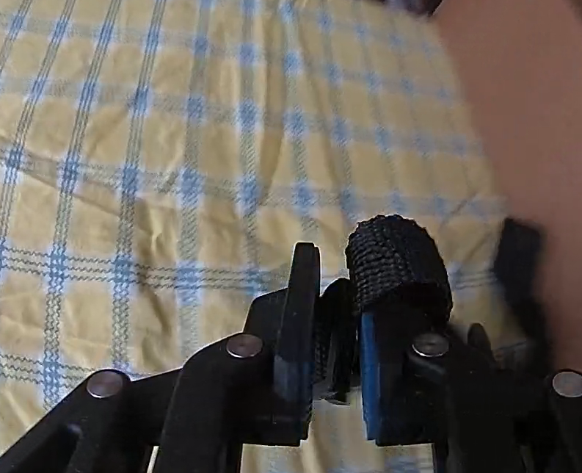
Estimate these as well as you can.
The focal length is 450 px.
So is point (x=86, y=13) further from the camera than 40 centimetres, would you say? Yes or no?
no
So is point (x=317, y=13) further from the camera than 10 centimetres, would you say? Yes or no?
yes
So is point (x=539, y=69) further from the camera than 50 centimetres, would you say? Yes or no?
no
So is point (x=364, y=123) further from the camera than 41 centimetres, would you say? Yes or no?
no
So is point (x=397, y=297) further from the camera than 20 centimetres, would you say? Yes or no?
no
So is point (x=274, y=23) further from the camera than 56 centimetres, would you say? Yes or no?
no
